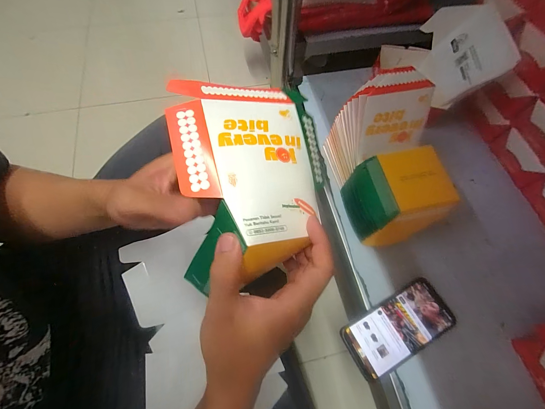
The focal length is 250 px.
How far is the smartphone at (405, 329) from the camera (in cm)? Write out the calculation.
Opposite edges: (353, 359), (443, 299)
Real span across the view ≈ 16.4 cm
Apparent span = √((443 - 353)² + (359 - 299)²) = 108 px
Depth = focal length · real span / apparent span = 250 · 16.4 / 108 = 38.0 cm
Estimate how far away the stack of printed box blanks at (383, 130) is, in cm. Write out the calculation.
Opposite edges: (323, 149), (434, 88)
Real span across the view ≈ 21.5 cm
Apparent span = √((434 - 323)² + (149 - 88)²) = 127 px
Depth = focal length · real span / apparent span = 250 · 21.5 / 127 = 42.3 cm
